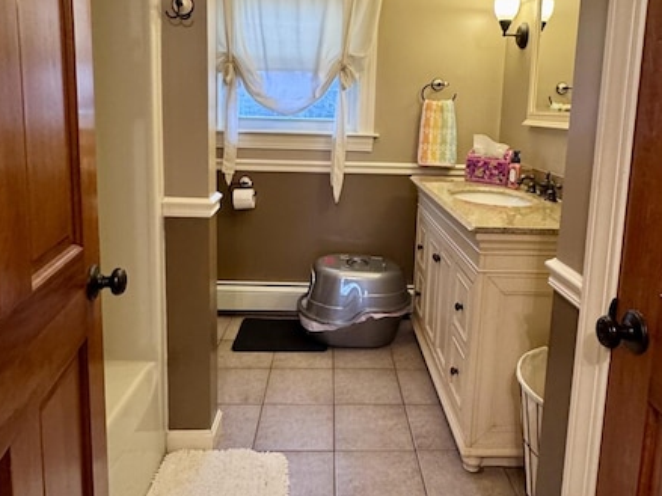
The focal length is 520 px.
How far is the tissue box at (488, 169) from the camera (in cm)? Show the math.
Edge pixels: (465, 169), (511, 169)
True span: about 25.5 cm
Apparent span = 511 - 465 = 46 px
Depth = focal length * true span / apparent span = 520 * 25.5 / 46 = 288.3 cm
